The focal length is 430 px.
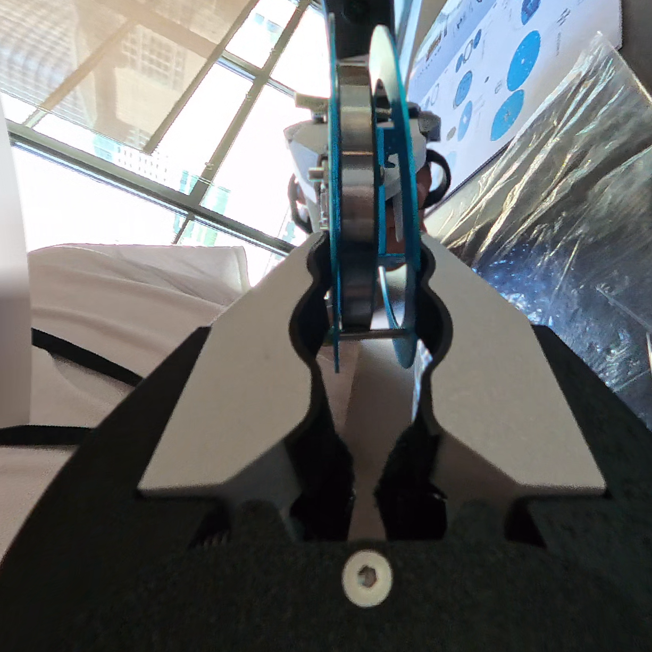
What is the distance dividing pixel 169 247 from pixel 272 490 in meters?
0.408

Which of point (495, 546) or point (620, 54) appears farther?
point (620, 54)

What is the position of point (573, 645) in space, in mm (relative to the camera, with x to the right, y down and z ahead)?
(26, 33, 45)

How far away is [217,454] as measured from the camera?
0.072 m

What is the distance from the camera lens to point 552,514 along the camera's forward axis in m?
0.059

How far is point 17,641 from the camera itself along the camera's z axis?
57mm

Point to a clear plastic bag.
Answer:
(638, 214)

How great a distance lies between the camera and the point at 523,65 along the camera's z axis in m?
0.263

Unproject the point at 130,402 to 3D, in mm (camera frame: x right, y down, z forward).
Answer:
(-34, 13, 83)

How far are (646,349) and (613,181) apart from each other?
0.248 feet

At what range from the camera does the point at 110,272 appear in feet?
1.282

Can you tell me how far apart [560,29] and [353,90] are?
0.212m

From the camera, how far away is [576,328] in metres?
0.153

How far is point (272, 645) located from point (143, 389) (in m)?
0.050

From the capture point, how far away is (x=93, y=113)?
2063 millimetres

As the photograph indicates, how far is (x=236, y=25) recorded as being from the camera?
8.145 ft

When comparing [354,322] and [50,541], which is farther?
[354,322]
